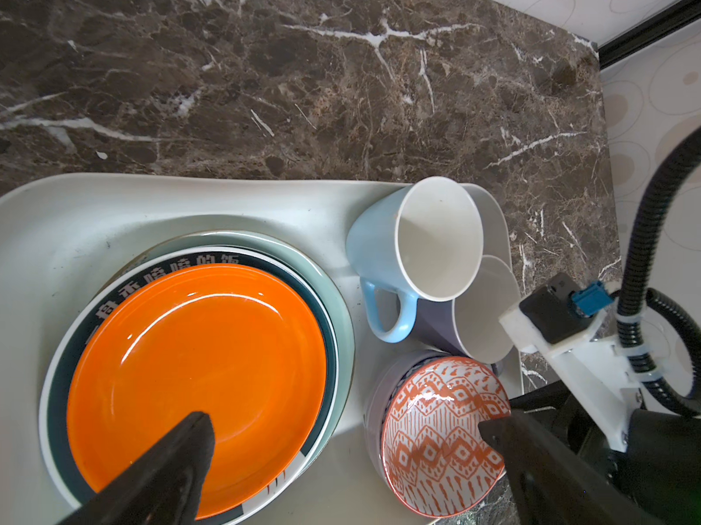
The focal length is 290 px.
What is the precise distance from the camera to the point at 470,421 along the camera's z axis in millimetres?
256

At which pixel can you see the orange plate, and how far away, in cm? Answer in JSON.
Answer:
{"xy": [194, 386], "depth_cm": 19.8}

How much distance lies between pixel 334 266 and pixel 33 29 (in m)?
0.260

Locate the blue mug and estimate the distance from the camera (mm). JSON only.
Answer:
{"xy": [377, 245], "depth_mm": 217}

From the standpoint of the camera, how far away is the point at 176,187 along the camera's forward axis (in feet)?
0.557

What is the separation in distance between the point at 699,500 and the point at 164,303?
0.299m

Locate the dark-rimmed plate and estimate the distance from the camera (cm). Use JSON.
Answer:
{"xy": [208, 257], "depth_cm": 20.6}

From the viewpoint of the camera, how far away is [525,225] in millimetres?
419

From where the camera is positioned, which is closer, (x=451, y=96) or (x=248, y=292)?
(x=248, y=292)

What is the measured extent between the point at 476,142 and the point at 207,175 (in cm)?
32.3

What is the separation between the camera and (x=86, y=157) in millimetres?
209

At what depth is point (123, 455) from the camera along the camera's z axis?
17.3 cm

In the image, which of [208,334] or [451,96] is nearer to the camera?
[208,334]

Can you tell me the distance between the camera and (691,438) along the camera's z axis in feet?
0.492

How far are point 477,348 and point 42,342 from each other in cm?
30.6

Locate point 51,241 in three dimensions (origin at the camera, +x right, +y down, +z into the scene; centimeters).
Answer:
(-18.0, -1.2, 18.1)

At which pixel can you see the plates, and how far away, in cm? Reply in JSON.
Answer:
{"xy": [90, 318], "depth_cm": 17.6}

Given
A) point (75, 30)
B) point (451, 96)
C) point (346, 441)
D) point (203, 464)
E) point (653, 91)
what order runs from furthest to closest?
point (653, 91) > point (451, 96) > point (346, 441) > point (75, 30) > point (203, 464)

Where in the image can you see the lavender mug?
(481, 313)

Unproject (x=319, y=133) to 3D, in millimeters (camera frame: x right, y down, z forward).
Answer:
(-30, -117, 287)

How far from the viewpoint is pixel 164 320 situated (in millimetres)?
186

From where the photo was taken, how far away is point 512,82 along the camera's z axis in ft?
1.377
